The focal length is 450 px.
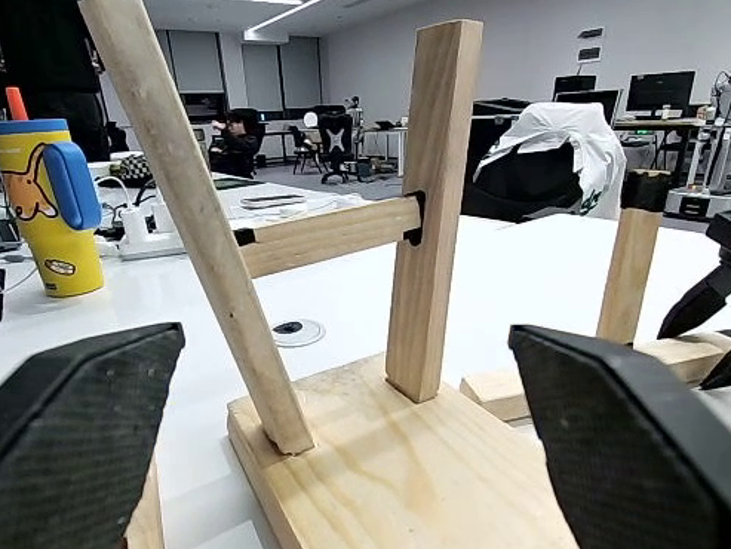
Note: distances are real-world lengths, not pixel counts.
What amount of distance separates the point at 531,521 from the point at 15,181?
0.62 meters

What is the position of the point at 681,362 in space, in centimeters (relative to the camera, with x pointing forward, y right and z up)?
(32.3, 21.9, -6.2)

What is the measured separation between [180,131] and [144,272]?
1.809ft

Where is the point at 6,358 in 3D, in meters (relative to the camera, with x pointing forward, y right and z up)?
(0.409, -0.345, -0.080)

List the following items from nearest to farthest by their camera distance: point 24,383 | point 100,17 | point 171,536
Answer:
point 24,383
point 100,17
point 171,536

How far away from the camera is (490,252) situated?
0.66m

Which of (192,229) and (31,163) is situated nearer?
(192,229)

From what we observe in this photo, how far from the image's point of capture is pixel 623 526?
6.1cm

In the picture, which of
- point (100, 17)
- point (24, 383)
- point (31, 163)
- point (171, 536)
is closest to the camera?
point (24, 383)

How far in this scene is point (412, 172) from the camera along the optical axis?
0.858 ft

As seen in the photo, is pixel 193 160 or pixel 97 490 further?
pixel 193 160

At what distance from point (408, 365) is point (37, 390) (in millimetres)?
232

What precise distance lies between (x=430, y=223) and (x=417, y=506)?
0.14 m

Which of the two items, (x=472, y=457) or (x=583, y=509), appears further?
(x=472, y=457)

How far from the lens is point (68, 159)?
0.51m

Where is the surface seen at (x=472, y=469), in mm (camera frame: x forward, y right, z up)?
(217, 52, -96)

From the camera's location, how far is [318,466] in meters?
0.22

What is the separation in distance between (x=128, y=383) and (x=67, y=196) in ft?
1.81

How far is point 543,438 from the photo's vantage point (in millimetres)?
83

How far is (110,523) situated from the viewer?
0.07 meters

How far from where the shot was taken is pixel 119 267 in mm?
681

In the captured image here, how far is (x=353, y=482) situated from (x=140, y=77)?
192 mm

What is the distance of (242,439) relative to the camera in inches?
9.64
